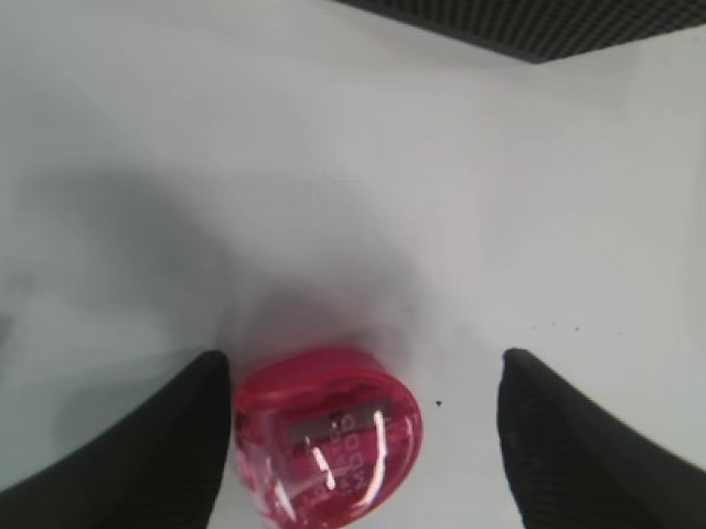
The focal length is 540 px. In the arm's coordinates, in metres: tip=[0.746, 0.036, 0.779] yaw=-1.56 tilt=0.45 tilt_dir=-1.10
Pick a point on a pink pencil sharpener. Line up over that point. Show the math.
Pink pencil sharpener: at (328, 435)
Where the gripper would land: (364, 389)
Gap right in the picture ≈ -0.009 m
Gap up in the picture ≈ -0.008 m
Picture right, in the arm's axes = (cos(yaw), sin(yaw)) = (cos(-1.56), sin(-1.56)) = (0.011, -1.000)
Picture up, in the arm's axes = (-sin(yaw), cos(yaw)) = (1.000, 0.011)
Move = gap right × picture right + gap up × picture up = -0.009 × (0.011, -1.000) + (-0.008) × (1.000, 0.011) = (-0.008, 0.009) m
Target = tip + move = (0.746, 0.036) + (-0.008, 0.009) = (0.738, 0.045) m
Distance to move = √((-0.008)² + 0.009²) = 0.012 m
Lined up before the move (within 0.02 m)? 0.012 < 0.02, so yes
